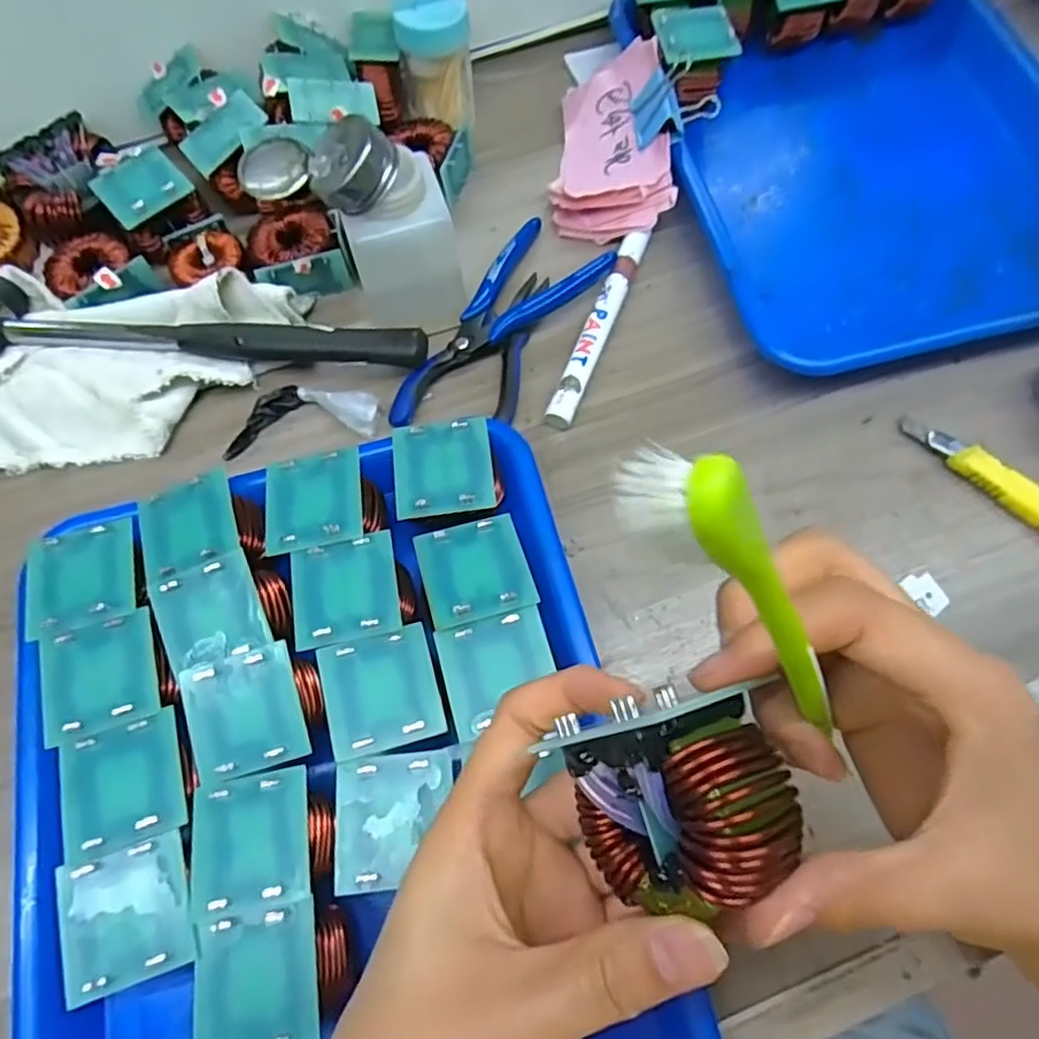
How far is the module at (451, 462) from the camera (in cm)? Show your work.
Opposite edges: (393, 475), (492, 462)
Physical size across the line of sight ≈ 4.6 cm
Size in the image = √((492 - 393)² + (475 - 462)²) = 100 px
Focal length ≈ 670 px
Depth = focal length · physical size / size in the image = 670 · 4.6 / 100 = 30.8 cm
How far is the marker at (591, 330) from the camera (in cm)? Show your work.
Opposite edges: (639, 230), (554, 427)
Physical size across the line of sight ≈ 12.3 cm
Size in the image = √((639 - 554)² + (427 - 230)²) = 215 px
Depth = focal length · physical size / size in the image = 670 · 12.3 / 215 = 38.3 cm
